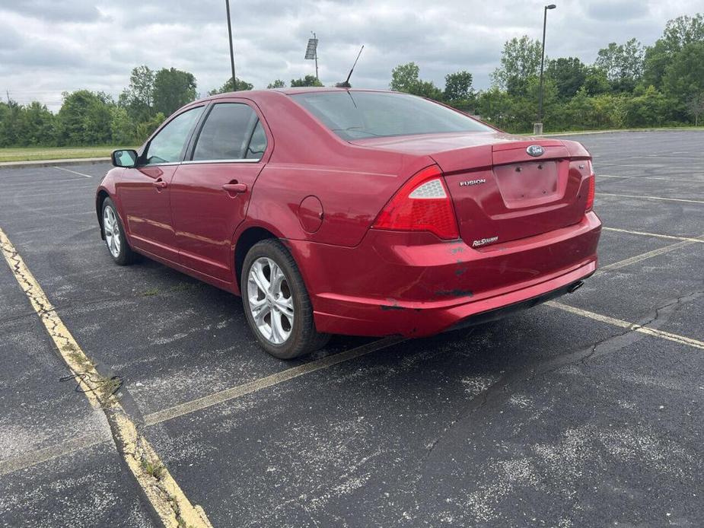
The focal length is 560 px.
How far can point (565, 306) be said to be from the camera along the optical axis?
4.26m

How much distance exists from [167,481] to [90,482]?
0.32m

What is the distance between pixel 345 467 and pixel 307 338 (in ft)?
3.11

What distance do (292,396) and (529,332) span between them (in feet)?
5.57

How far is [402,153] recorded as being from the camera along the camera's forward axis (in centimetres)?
273

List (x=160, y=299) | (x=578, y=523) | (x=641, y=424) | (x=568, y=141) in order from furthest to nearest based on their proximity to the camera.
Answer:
(x=160, y=299), (x=568, y=141), (x=641, y=424), (x=578, y=523)

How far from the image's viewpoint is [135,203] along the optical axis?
16.6ft

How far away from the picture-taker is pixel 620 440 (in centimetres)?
254

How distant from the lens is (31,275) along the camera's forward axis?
5582 mm

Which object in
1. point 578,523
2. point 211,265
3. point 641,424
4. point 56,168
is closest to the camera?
point 578,523

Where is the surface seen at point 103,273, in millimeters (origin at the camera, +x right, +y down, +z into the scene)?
(-2481, 95, 5625)

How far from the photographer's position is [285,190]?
314cm

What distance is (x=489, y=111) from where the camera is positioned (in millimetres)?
46844

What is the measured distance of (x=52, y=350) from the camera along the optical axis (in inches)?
147

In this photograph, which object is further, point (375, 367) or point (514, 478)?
point (375, 367)

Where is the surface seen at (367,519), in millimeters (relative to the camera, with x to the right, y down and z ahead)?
(60, 955, 2104)

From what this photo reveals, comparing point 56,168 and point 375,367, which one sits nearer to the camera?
point 375,367

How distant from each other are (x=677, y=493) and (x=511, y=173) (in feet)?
5.15

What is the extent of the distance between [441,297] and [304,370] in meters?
1.09

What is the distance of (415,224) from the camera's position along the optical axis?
8.57 feet

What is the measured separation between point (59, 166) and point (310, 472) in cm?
2366

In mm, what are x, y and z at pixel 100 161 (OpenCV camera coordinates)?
(-10824, -4398, 24172)

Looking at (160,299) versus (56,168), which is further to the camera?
(56,168)
